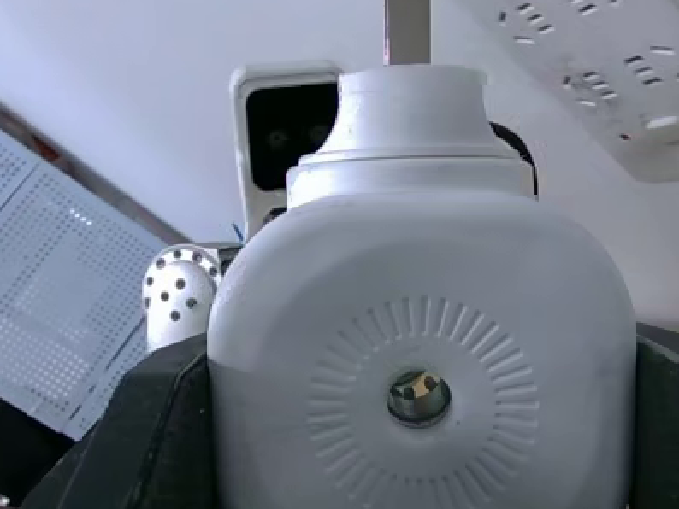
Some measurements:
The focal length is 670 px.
The surface at (x=501, y=368) from the surface at (x=440, y=376), distance in centimetres?
0.8
Judging from the image, how far is the surface at (x=423, y=94) from the surface at (x=342, y=467) in centimetres?
5.1
the surface at (x=423, y=94) further than 5 centimeters from cam
yes
Tell me how far it is between the surface at (x=481, y=198) and the surface at (x=219, y=412). (Unit: centimetres)
4.4
The surface at (x=342, y=467): more than 10 centimeters from the lens or not?
no
